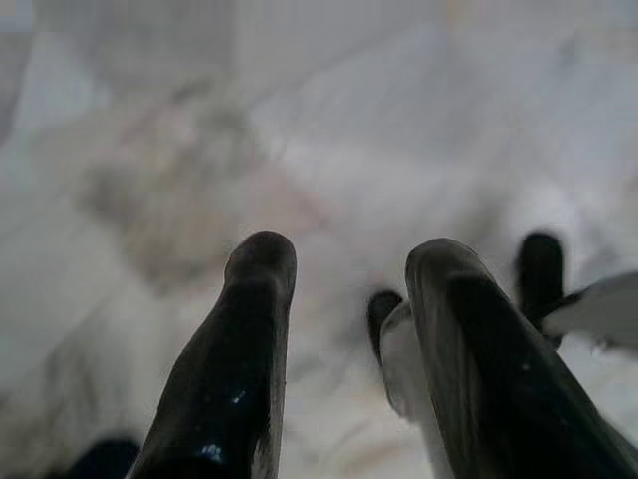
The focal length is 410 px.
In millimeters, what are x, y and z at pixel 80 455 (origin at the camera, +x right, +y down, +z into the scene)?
(-485, 423, 795)

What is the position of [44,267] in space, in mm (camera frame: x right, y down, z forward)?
(-519, 49, 740)

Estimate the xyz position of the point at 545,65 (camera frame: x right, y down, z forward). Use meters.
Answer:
(0.331, -0.264, 0.604)

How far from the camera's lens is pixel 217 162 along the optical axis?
649 mm

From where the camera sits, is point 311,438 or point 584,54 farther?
point 311,438

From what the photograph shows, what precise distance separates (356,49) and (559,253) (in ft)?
1.46

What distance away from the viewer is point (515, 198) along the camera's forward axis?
631mm

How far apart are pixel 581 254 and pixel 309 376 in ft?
1.57

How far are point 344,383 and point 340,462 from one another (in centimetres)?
14.4

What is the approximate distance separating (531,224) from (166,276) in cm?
60.0

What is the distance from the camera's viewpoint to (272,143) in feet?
2.10

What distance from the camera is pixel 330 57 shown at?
2.024 feet

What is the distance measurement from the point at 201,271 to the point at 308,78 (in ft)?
1.17

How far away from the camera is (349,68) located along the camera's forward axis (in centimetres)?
61.7

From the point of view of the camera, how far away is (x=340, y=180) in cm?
64.0

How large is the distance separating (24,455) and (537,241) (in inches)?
41.00

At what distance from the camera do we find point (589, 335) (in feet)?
1.45

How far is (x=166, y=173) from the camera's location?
657 millimetres

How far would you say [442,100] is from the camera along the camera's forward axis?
61.6 cm
